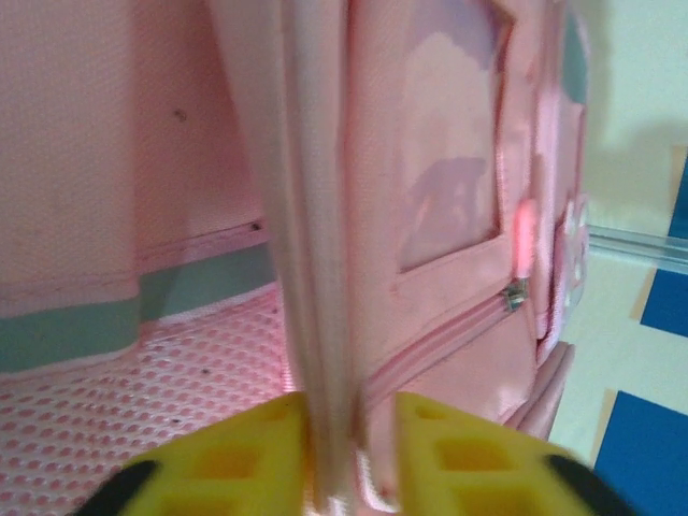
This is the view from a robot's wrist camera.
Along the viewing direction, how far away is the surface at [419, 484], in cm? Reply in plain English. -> From the viewpoint of this photo, the surface at [419, 484] is 6.2 cm away.
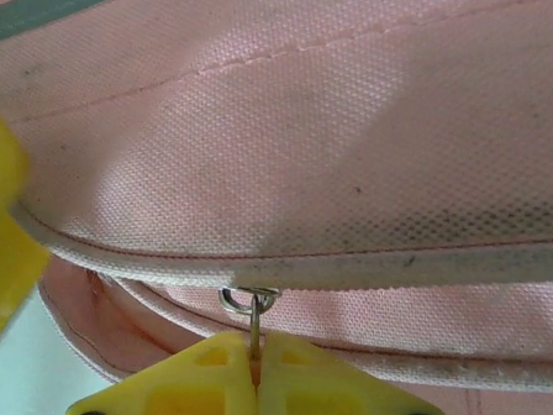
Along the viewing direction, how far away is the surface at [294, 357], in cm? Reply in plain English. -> From the viewpoint of this photo, the surface at [294, 357] is 8.3 cm away.
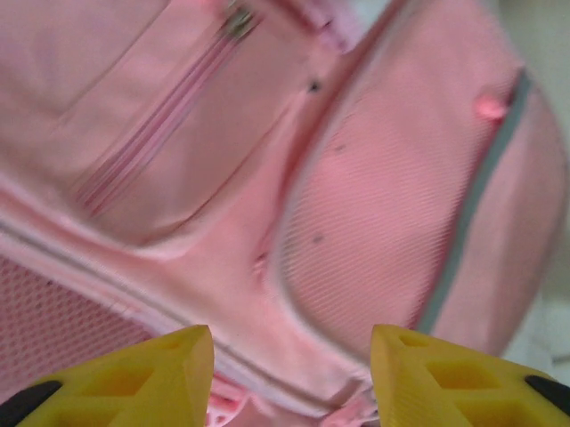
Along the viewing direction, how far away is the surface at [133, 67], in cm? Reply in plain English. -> From the viewpoint of this photo, the surface at [133, 67] is 12.6 cm away.
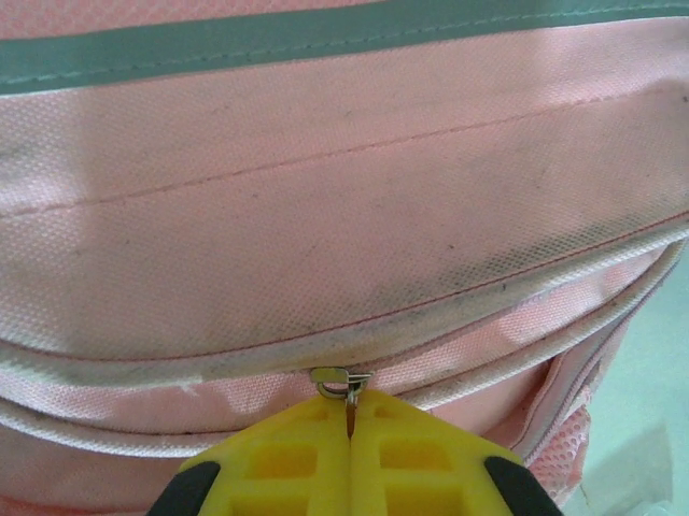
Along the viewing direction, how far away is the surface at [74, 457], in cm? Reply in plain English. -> From the viewpoint of this photo, the surface at [74, 457] is 9.8 cm away.
